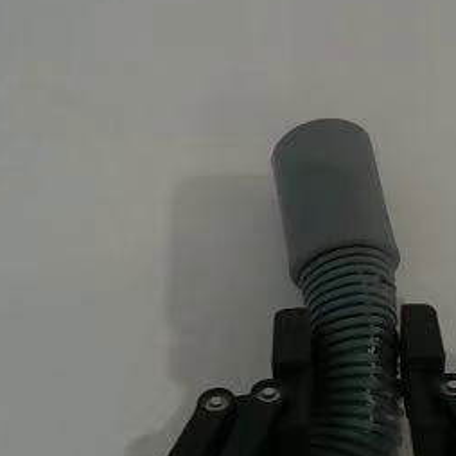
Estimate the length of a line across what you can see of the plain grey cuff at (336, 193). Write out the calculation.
Real span: about 2.7 cm
Endpoints: (279, 205), (381, 185)
Apparent span = sqrt((381 - 279)^2 + (205 - 185)^2) = 104 px
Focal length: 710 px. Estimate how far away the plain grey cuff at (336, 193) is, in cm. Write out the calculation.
Distance = focal length * real span / apparent span = 710 * 2.7 / 104 = 18.4 cm
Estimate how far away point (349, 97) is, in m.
0.21
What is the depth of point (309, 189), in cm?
17.8
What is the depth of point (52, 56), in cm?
21.9
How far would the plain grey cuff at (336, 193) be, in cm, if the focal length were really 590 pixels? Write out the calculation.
Distance = focal length * real span / apparent span = 590 * 2.7 / 104 = 15.3 cm
